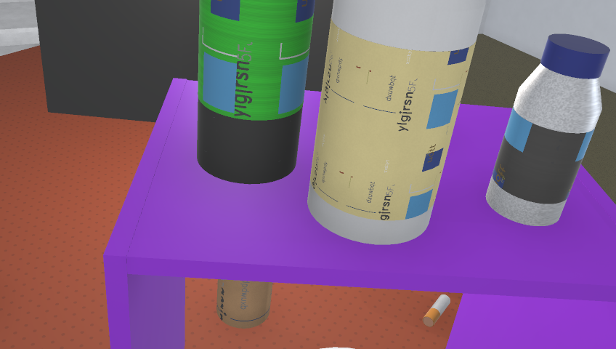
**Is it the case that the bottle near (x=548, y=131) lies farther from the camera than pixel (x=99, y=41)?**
no

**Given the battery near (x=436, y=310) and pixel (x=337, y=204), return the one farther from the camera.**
the battery near (x=436, y=310)

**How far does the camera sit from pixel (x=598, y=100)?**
about 30.8 cm

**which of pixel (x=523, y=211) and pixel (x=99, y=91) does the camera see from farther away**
pixel (x=99, y=91)

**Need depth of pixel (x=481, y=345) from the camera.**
about 52.9 cm

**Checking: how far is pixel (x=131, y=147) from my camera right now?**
about 98.7 cm

